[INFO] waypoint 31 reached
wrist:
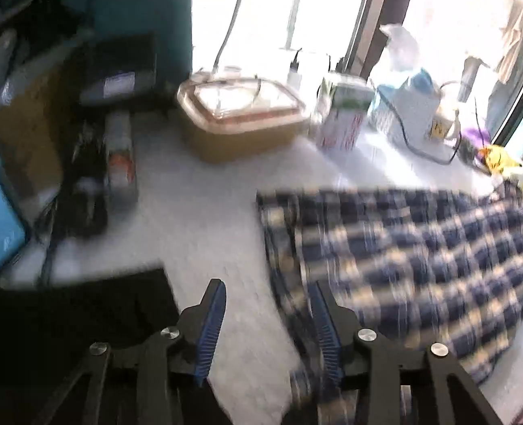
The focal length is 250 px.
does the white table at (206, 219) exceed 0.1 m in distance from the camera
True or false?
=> true
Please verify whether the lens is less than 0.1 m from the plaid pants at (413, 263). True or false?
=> false
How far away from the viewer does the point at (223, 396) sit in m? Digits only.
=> 0.138
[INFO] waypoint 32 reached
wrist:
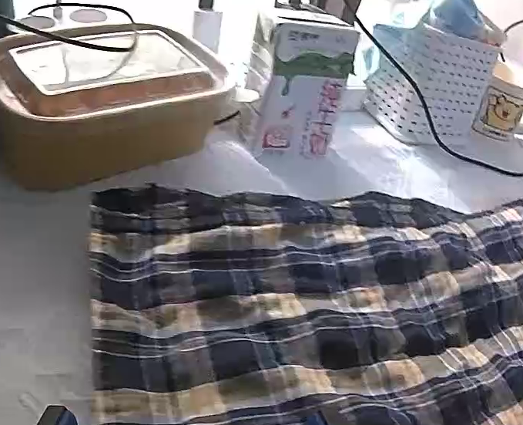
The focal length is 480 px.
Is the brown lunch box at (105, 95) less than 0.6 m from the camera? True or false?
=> true
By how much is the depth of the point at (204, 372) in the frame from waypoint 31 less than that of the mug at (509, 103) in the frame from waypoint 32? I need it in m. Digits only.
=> 0.365
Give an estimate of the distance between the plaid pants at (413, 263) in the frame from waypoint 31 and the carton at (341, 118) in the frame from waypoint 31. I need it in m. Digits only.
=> 0.209
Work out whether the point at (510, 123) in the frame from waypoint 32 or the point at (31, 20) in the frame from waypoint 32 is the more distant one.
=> point at (510, 123) in the frame from waypoint 32
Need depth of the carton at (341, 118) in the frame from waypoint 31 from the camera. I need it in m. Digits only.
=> 0.307
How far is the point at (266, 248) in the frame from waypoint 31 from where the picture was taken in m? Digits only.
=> 0.216
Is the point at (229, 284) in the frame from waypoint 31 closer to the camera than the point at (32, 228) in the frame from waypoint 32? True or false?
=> true
